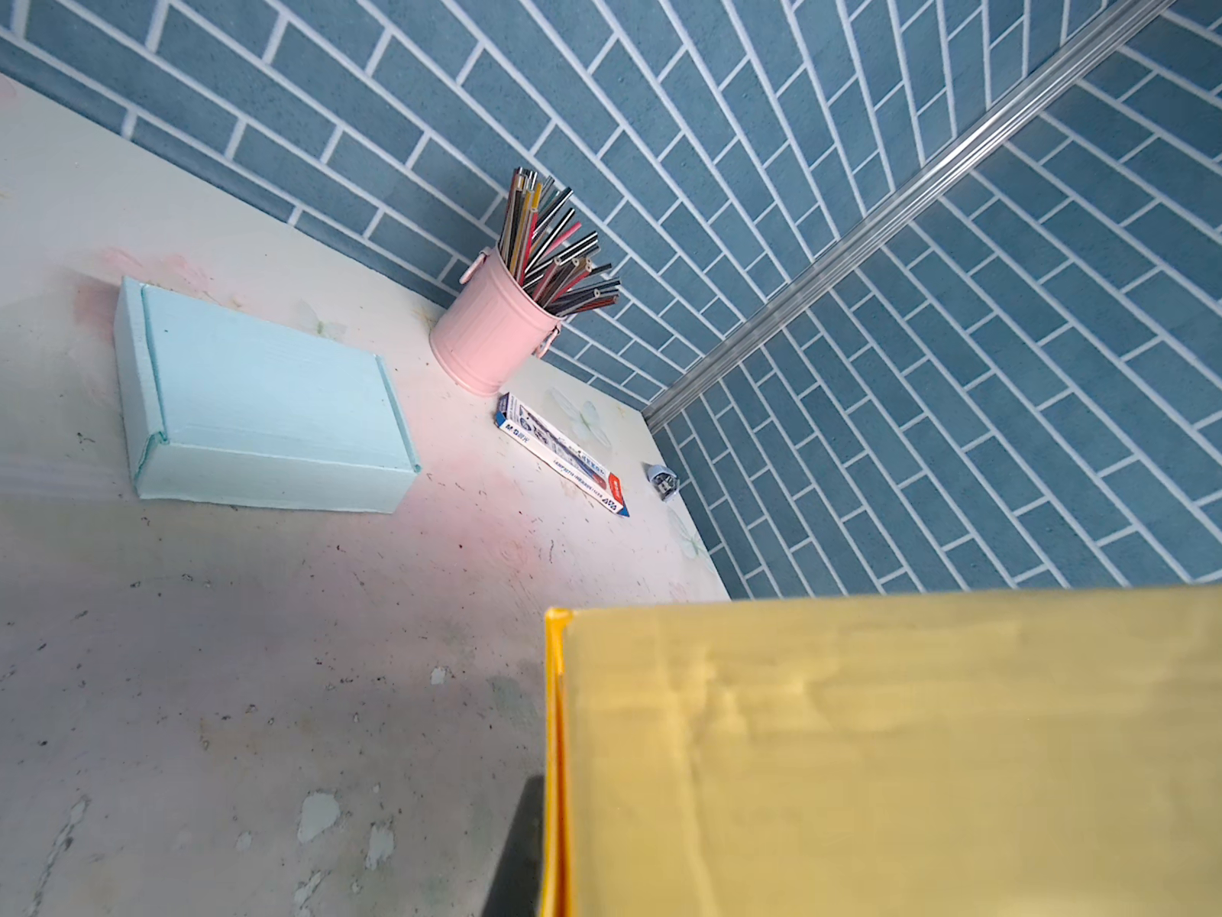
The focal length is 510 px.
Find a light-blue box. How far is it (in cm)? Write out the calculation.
Position in the image: (264, 418)
Edge pixels: (260, 506), (272, 323)
Size in the image = √((272 − 260)² + (506 − 323)²) = 183 px
Actual size ≈ 11.3 cm
Depth = focal length × actual size ÷ size in the image = 510 × 11.3 ÷ 183 = 31.5 cm
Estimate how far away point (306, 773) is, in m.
0.256
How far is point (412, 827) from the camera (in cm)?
27.8
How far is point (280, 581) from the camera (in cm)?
29.7
